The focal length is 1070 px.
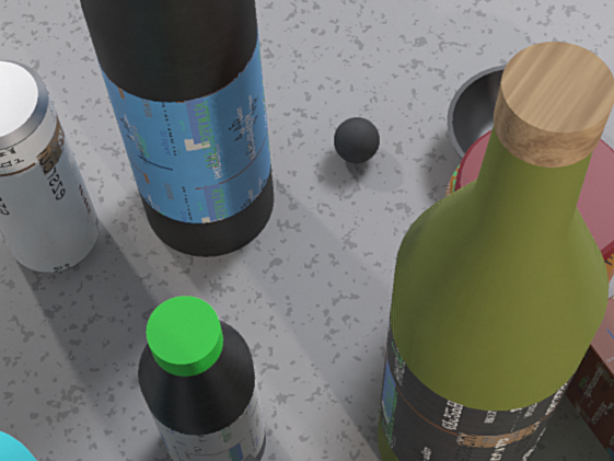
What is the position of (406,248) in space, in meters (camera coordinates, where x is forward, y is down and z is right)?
(0.390, 0.006, 0.036)

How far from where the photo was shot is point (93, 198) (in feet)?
2.062

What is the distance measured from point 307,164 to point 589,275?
11.53 inches

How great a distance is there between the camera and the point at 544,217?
323 millimetres

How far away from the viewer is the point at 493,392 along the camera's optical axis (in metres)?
0.388

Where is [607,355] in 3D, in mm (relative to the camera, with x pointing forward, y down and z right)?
(505, 58, 139)

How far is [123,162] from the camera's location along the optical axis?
2.100 feet

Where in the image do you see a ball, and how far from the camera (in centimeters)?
[356, 140], 61.4 centimeters

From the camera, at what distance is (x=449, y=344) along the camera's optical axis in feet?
1.223

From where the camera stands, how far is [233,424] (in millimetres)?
474

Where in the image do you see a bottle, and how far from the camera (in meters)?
(498, 291), 0.351 meters

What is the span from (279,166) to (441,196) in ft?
0.316

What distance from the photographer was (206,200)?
0.553 metres

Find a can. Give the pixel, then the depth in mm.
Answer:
[20, 163], 505 mm

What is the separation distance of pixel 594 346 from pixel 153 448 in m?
0.227

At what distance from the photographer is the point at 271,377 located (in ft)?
1.877
